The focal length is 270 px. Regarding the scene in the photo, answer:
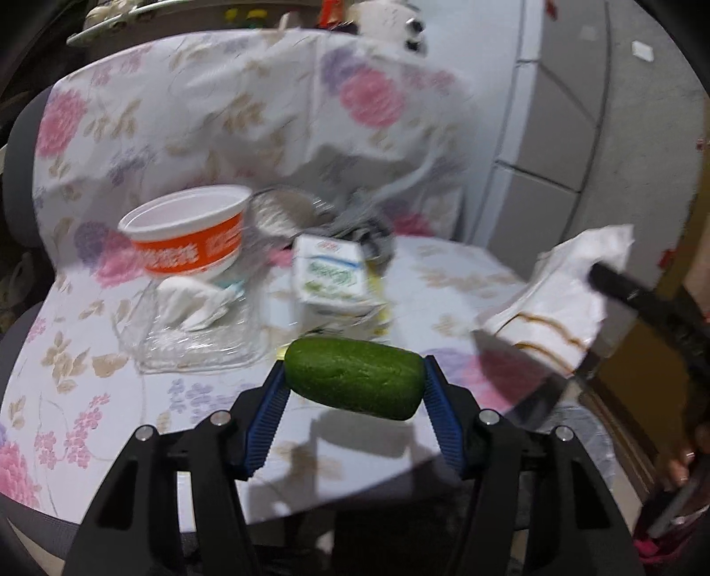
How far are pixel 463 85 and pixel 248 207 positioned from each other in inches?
17.85

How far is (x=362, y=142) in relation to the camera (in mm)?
367

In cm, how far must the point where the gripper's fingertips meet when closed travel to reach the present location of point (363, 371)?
2.4

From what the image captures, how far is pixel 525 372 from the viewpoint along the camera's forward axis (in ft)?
0.76

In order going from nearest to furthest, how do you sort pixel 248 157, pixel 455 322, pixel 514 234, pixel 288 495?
pixel 288 495, pixel 455 322, pixel 248 157, pixel 514 234

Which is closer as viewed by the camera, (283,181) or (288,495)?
(288,495)

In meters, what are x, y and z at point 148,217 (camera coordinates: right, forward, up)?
(-0.234, 0.237, 0.092)

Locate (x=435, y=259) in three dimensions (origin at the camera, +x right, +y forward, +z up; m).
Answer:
(0.124, 0.402, 0.059)

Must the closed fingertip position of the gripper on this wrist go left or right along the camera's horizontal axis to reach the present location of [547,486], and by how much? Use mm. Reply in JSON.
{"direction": "right", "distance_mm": 55}

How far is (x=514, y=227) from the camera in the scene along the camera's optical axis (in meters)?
0.59

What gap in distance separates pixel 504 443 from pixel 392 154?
43.1cm

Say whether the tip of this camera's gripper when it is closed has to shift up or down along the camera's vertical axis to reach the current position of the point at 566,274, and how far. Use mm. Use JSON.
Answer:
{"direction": "up", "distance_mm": 53}

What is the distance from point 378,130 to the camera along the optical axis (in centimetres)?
36.6

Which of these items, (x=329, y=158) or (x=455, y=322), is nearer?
(x=455, y=322)

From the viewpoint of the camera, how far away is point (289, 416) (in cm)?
17.3

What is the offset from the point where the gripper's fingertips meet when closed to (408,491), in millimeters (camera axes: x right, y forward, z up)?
(37, 17, -94)

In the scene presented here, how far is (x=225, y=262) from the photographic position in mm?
247

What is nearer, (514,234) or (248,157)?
(248,157)

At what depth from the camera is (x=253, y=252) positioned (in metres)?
0.30

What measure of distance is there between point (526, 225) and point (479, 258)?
352 mm

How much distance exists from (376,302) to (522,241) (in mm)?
652

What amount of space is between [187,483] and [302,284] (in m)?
0.17

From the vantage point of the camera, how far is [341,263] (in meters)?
0.26

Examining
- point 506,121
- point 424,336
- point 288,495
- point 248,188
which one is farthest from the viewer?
point 506,121

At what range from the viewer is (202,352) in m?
0.20

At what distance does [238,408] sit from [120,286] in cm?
34.2

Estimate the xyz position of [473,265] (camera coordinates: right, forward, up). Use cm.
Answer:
(18.6, 39.5, 5.1)
